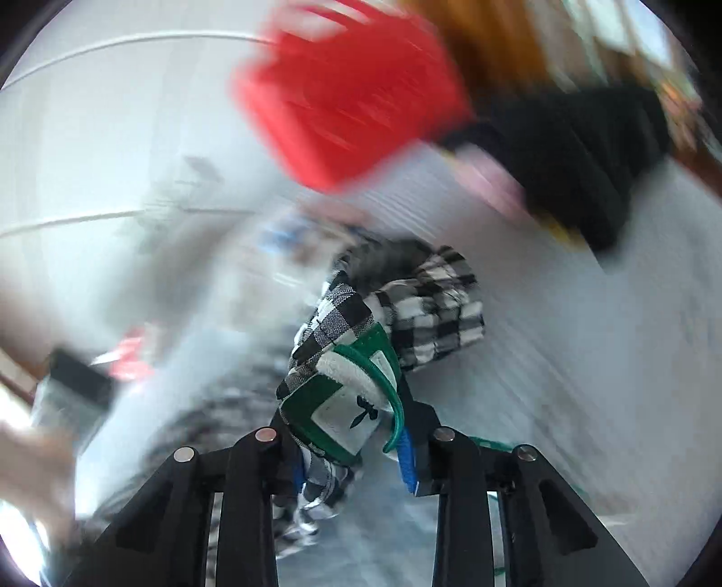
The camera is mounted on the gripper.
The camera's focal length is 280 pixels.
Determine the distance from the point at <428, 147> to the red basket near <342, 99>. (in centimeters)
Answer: 15.2cm
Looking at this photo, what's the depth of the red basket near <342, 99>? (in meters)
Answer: 0.274m
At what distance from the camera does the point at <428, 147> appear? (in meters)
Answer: 0.359m
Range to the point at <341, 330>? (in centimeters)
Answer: 10.6cm
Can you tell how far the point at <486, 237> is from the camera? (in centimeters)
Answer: 22.5cm
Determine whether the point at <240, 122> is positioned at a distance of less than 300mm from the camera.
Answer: No
